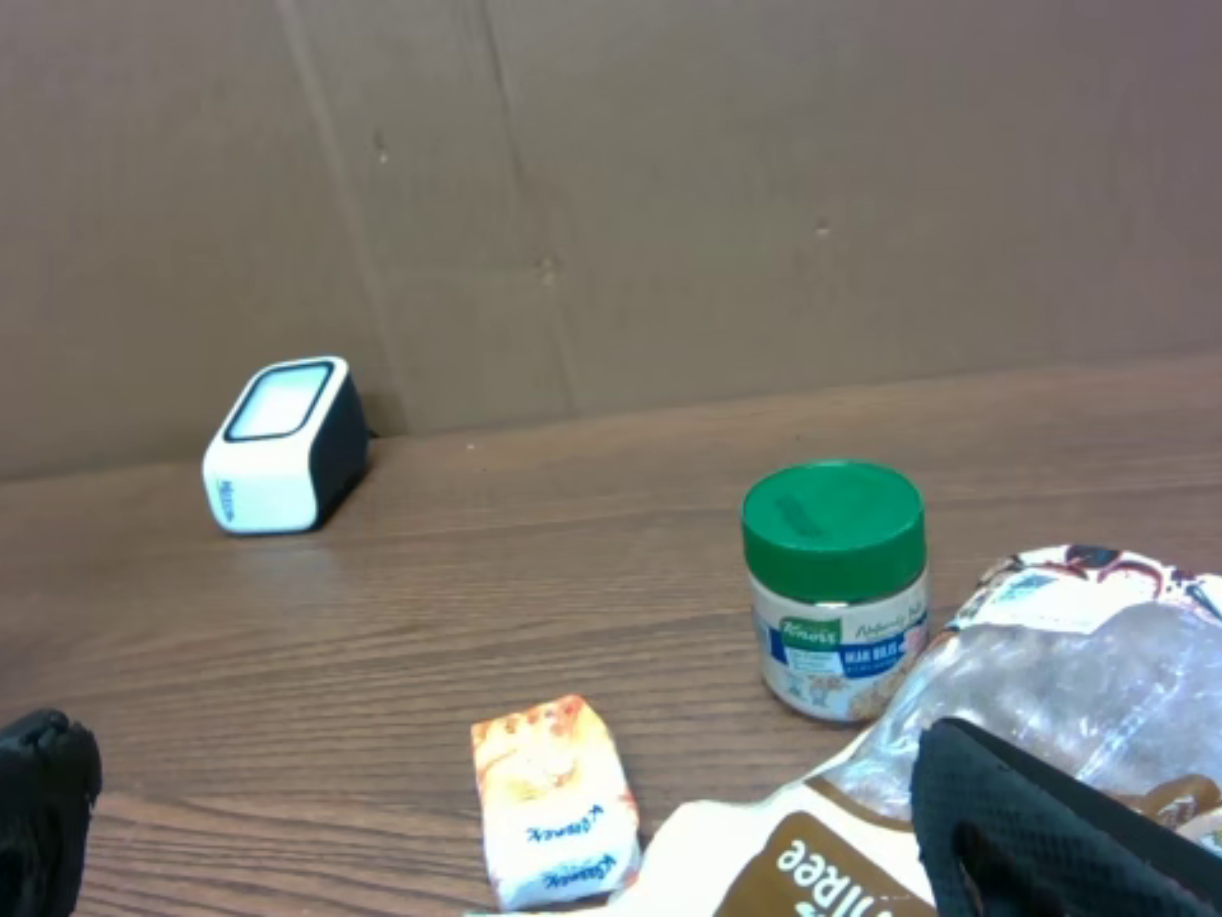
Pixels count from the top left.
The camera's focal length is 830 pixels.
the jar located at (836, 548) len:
102 mm
